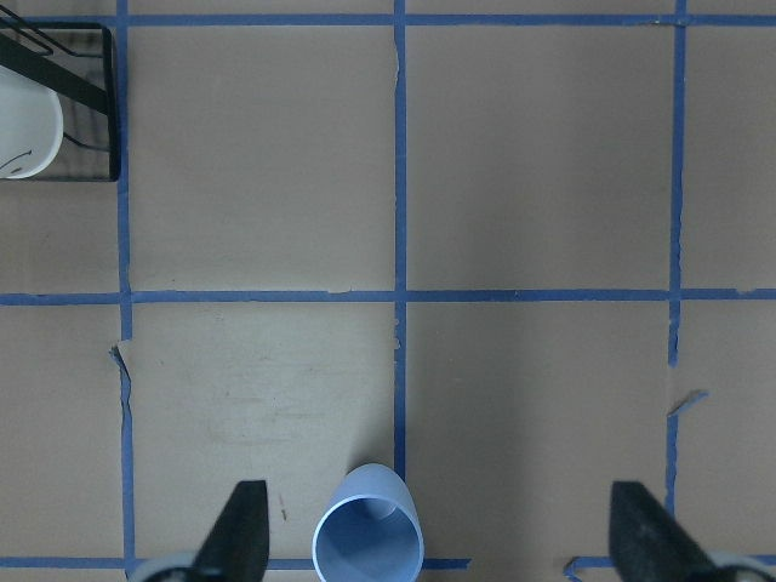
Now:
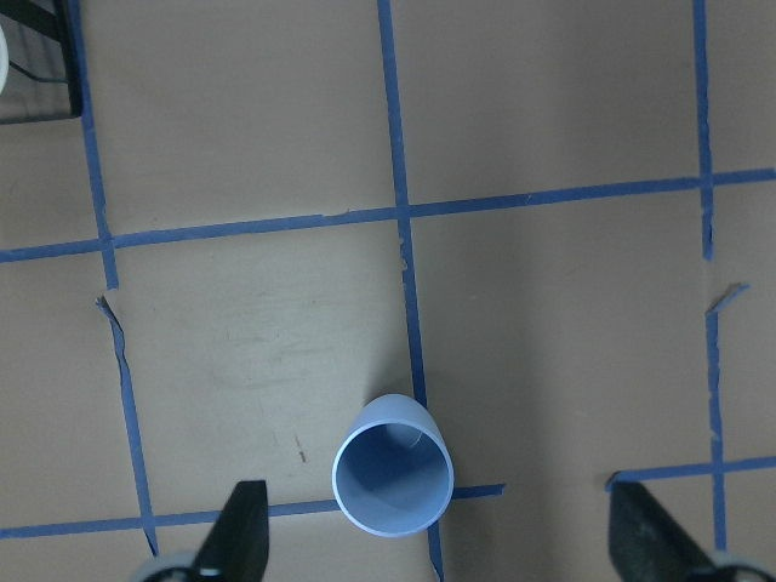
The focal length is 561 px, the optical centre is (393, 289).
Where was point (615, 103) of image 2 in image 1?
[599, 219]
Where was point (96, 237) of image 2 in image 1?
[117, 290]
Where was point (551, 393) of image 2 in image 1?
[521, 475]
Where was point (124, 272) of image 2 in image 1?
[138, 325]
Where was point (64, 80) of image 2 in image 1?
[106, 148]
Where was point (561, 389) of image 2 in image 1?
[531, 473]
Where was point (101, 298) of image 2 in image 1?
[114, 348]
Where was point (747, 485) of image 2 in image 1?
hidden
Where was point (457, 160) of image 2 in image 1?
[454, 255]
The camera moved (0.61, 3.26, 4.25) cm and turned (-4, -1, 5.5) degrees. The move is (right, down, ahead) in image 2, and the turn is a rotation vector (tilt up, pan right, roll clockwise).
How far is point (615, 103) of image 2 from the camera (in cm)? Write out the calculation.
Same point in image 1: (599, 219)
Lens distortion: small
Corrected for the turn = (599, 219) rotated by (4, 1, -5.5) degrees = (603, 158)
Disparity in y = 158 - 103 = 55 px
Pixels from centre = 158 - 289 = -131 px
Depth = (focal length · move down - pixels from centre · move ahead) / disparity = (561 · 3.26 - (-131) · 4.25) / 55 = (1828.86 - (-556.75)) / 55 = 2385.61 / 55 = 43.4 cm
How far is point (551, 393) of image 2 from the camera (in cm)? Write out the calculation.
Same point in image 1: (521, 475)
Lens distortion: small
Corrected for the turn = (521, 475) rotated by (4, 1, -5.5) degrees = (544, 420)
Disparity in y = 420 - 393 = 27 px
Pixels from centre = 420 - 289 = 131 px
Depth = (focal length · move down - pixels from centre · move ahead) / disparity = (561 · 3.26 - 131 · 4.25) / 27 = (1828.86 - 556.75) / 27 = 1272.11 / 27 = 47.1 cm
